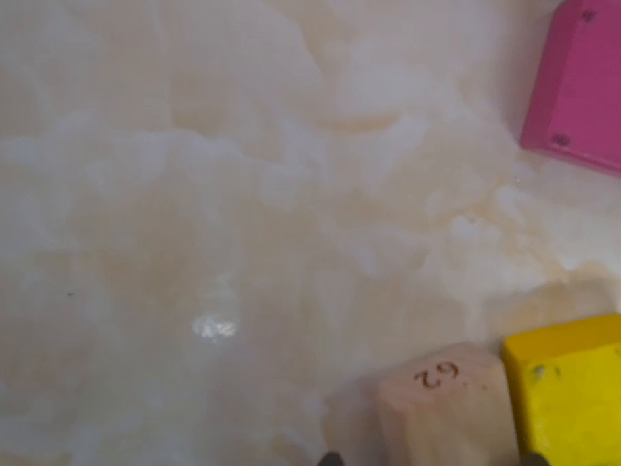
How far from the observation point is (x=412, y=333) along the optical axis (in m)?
0.101

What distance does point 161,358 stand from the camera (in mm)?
111

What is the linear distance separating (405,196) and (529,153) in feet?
0.094

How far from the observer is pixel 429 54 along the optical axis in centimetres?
9.0

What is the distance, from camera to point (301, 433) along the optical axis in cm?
10.9

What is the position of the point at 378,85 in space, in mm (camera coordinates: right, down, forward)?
(14, -28, 93)

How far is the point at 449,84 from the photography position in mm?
90

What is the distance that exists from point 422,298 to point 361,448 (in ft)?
0.119

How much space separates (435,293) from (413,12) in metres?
0.056

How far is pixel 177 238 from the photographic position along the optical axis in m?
0.105

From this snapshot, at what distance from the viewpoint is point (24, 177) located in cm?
10.8

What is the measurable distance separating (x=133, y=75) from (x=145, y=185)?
0.020m

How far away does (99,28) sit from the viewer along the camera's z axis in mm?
101

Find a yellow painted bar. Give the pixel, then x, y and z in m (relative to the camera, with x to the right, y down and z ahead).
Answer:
(590, 420), at (0.058, 0.037, 0.084)

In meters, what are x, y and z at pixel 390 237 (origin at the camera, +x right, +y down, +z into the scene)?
(0.018, 0.001, 0.098)

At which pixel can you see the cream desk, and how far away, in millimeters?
(148, 168), 104 millimeters
